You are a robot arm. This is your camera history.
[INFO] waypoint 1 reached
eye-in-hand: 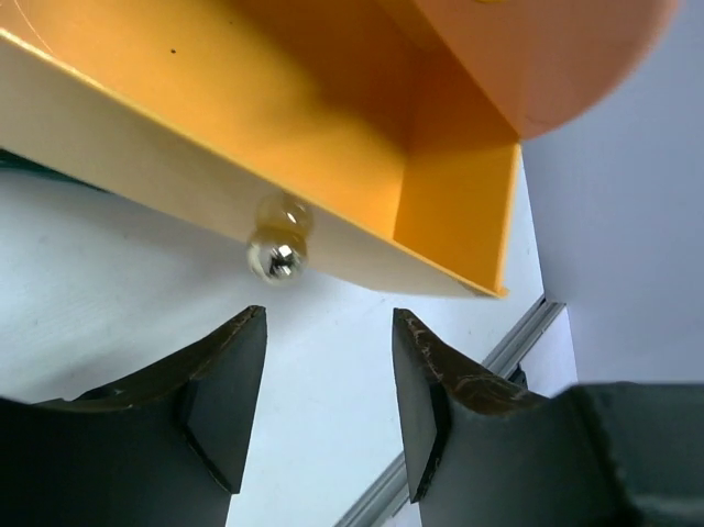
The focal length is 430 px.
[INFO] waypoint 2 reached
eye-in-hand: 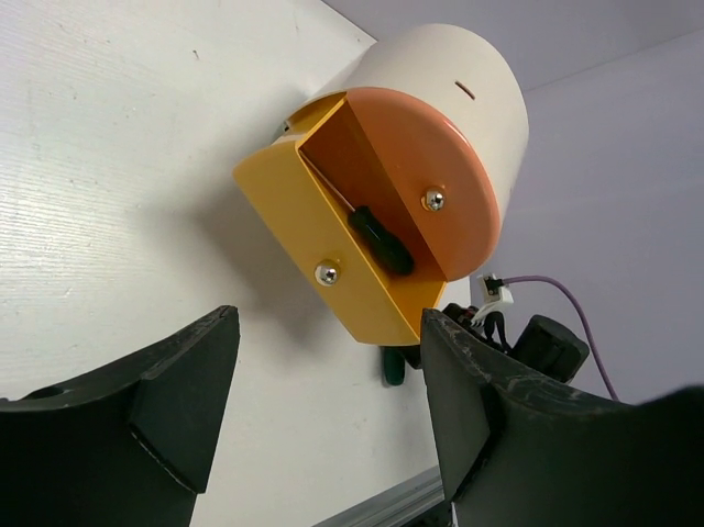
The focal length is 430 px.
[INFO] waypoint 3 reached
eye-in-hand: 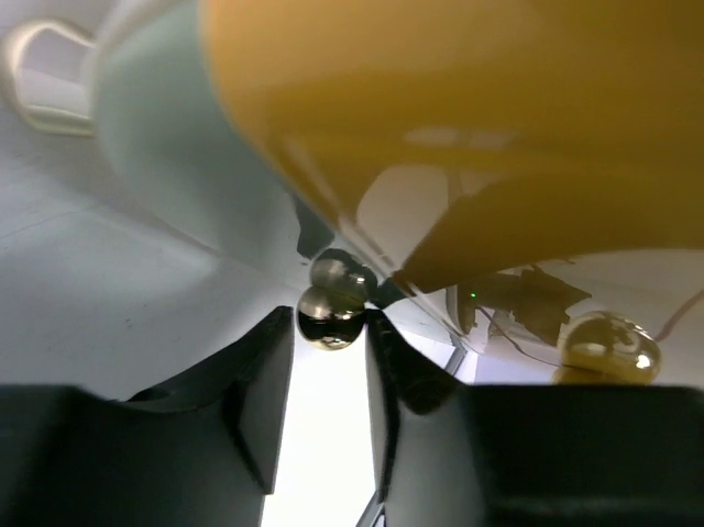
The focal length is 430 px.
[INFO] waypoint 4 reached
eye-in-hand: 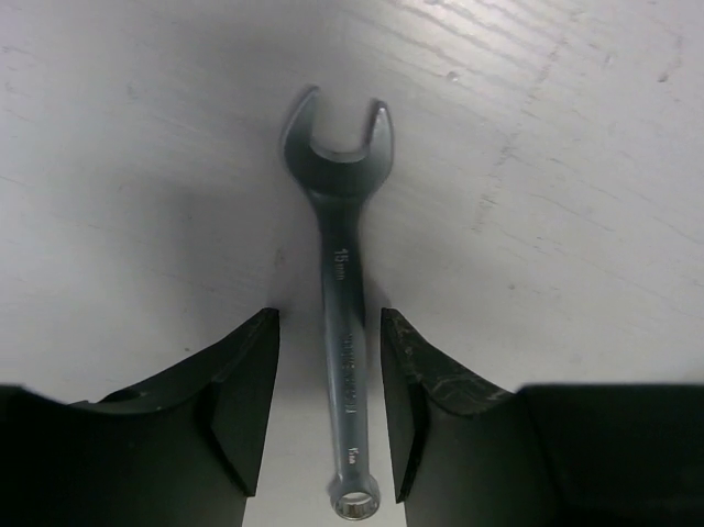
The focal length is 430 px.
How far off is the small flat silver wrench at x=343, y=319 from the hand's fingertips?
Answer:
0.6 cm.
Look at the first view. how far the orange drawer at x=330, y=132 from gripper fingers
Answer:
13.5 cm.
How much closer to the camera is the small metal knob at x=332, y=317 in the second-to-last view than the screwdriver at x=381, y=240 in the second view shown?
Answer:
31.7 cm.
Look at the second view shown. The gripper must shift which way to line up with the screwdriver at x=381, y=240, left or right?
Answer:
Right.
